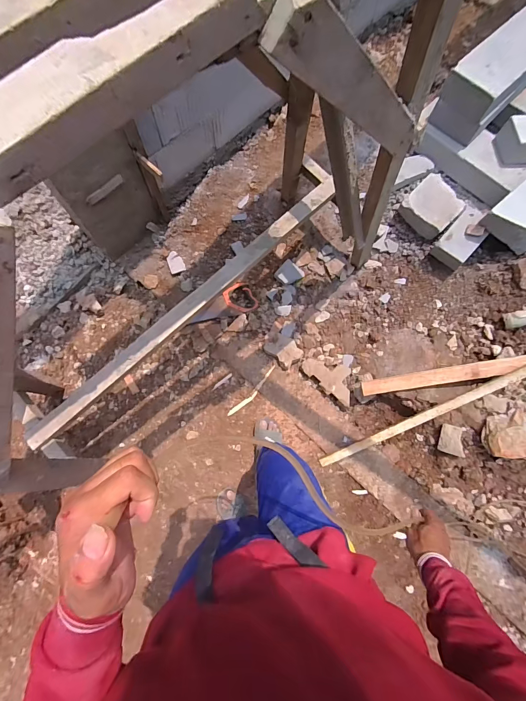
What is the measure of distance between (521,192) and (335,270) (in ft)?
2.347

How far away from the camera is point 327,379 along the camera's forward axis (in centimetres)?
142.0

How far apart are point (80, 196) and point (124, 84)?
3.573 feet

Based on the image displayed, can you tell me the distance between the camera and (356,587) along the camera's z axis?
0.411m

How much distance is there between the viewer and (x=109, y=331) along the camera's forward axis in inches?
59.56

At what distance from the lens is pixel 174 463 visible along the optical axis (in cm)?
136.8

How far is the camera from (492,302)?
1.347 meters

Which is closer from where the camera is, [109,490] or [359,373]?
[109,490]

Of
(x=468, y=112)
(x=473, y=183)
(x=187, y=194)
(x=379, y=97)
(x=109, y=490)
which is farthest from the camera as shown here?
(x=187, y=194)

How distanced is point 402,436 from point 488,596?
66.2 cm

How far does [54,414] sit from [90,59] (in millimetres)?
1119

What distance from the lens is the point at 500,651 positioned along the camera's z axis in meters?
0.359

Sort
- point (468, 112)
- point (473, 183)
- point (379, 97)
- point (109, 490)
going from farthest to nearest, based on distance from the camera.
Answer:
point (473, 183) → point (468, 112) → point (379, 97) → point (109, 490)

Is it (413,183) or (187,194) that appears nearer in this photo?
(413,183)

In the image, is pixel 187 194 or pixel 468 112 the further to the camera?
pixel 187 194

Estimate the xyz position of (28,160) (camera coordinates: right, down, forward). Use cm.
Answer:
(-20.6, -16.7, 29.0)

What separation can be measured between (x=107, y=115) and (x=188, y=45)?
0.325ft

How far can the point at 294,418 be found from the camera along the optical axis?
4.713ft

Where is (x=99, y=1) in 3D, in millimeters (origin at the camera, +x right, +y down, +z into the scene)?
(-161, -345, 326)

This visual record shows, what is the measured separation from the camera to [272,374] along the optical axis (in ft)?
4.868

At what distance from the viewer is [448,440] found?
1.332 metres

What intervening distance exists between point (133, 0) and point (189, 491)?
4.556 feet

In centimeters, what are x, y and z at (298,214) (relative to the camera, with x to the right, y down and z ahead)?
(13.4, -52.0, 125.6)
